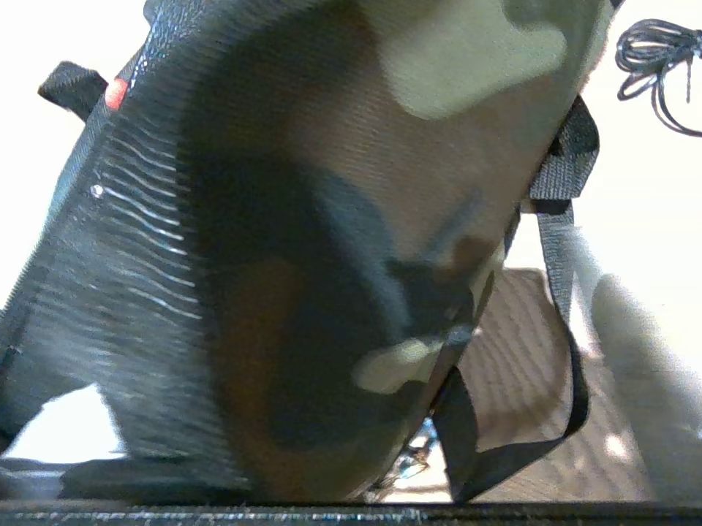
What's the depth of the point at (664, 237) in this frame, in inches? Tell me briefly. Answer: The distance between the lens and the point at (664, 237) is 13.3in.
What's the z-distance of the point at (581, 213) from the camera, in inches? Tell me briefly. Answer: The z-distance from the camera to the point at (581, 213) is 13.5in.
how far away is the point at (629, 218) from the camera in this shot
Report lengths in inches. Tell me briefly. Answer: The z-distance from the camera to the point at (629, 218) is 13.4in.
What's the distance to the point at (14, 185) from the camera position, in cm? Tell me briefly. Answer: Looking through the camera, the point at (14, 185) is about 40.5cm away.
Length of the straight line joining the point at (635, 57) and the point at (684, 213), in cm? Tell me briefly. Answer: From the point at (635, 57) to the point at (684, 213) it is 12.0cm.
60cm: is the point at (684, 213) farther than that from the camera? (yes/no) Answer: no
